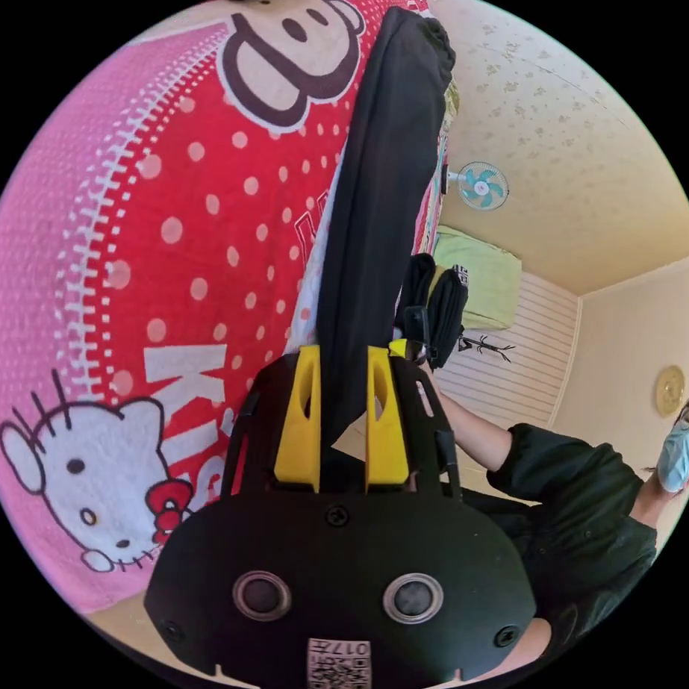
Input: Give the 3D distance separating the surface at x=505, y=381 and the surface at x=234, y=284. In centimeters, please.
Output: Straight line: 301.7 cm.
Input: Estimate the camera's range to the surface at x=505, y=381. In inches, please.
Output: I'd estimate 85.7 in.
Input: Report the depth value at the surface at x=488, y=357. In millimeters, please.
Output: The depth is 2227 mm.
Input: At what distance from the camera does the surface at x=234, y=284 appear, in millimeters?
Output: I'd say 80 mm.
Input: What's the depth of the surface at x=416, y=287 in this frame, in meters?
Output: It's 0.602 m away.
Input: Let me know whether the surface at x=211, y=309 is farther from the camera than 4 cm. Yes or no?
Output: yes
